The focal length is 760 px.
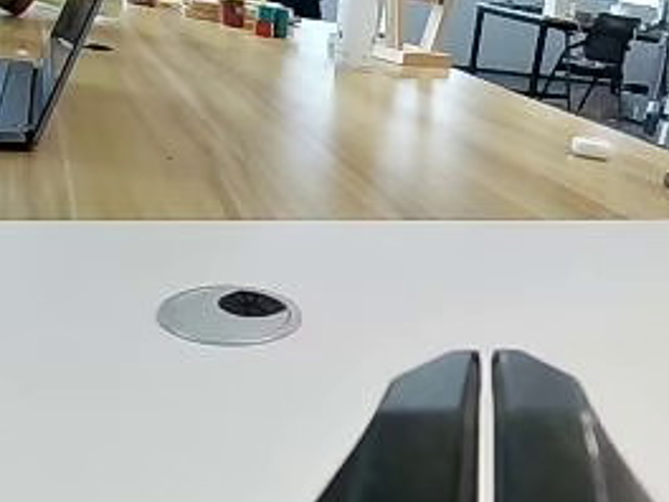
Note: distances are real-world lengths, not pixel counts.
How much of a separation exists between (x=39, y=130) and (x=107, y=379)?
340 millimetres

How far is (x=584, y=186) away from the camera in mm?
689

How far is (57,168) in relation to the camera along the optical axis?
534 mm

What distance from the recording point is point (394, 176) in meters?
0.623

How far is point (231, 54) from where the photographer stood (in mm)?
1150

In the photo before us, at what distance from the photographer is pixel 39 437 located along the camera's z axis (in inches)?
9.75

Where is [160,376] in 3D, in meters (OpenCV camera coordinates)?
(-0.061, 0.045, 0.286)

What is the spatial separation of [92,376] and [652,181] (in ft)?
2.026

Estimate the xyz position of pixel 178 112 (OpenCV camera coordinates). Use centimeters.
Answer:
(-13.6, -12.3, 73.0)

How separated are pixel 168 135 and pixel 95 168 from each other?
11.8cm

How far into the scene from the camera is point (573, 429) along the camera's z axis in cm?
7.2

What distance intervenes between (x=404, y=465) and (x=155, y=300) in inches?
11.04

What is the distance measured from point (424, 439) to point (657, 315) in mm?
342

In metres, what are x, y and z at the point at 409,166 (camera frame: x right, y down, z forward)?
(0.066, -0.073, 0.667)

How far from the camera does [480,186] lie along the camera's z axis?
0.635 meters

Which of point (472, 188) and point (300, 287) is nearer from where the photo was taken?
point (300, 287)

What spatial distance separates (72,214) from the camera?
1.491 feet

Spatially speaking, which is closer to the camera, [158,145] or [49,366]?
[49,366]

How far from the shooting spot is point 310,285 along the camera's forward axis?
0.369 m

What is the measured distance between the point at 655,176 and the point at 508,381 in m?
0.754
